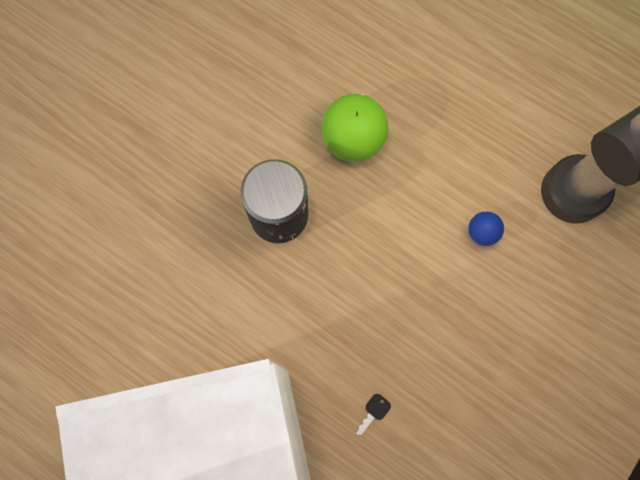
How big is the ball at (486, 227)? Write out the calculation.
True size ≈ 4.1 cm
Edge pixels: (474, 241), (498, 216)
Size in pixels = √((498 - 474)² + (241 - 216)²) = 35 px
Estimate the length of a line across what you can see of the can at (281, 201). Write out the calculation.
True size ≈ 7.1 cm
Edge pixels: (242, 201), (307, 201)
Size in pixels = 307 - 242 = 65 px
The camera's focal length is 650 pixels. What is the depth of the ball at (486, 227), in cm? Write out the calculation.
Depth = focal length × true size / size in pixels = 650 × 4.1 / 35 = 76.1 cm
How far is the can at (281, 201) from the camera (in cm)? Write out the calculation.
Depth = focal length × true size / size in pixels = 650 × 7.1 / 65 = 71.0 cm
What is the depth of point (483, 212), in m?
0.788
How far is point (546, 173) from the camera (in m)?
0.826
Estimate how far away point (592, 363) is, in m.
0.782
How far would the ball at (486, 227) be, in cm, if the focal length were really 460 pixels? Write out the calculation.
Depth = focal length × true size / size in pixels = 460 × 4.1 / 35 = 53.9 cm
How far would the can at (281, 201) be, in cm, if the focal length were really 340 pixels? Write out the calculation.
Depth = focal length × true size / size in pixels = 340 × 7.1 / 65 = 37.1 cm
